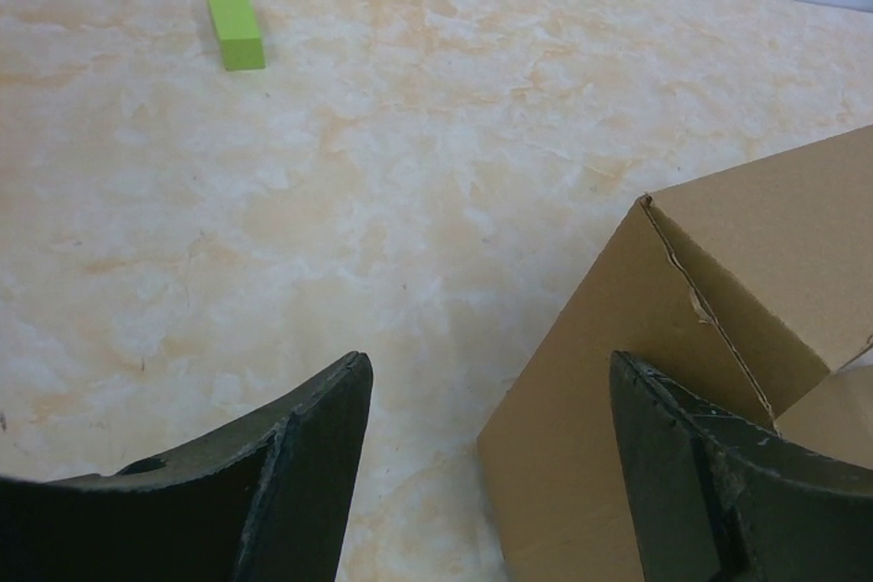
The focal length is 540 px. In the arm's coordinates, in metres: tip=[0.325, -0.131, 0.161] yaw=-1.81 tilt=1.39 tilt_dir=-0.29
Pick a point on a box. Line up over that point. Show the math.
Box: at (769, 265)
Where the gripper would land: (413, 469)
Error right in the picture ~ 0.054 m
Error up in the picture ~ 0.011 m
Picture right, in the arm's axes = (cos(yaw), sin(yaw)) = (cos(-1.81), sin(-1.81)) = (-0.237, -0.972)
Picture up, in the arm's axes = (-sin(yaw), cos(yaw)) = (0.972, -0.237)
Move = error right * picture right + error up * picture up = 0.054 * (-0.237, -0.972) + 0.011 * (0.972, -0.237) = (-0.002, -0.055) m
Goal = tip + move = (0.325, -0.131) + (-0.002, -0.055) = (0.323, -0.186) m
Distance to move = sqrt((-0.002)**2 + (-0.055)**2) = 0.055 m
Already lined up (within 0.02 m)? 0.055 >= 0.02, so no
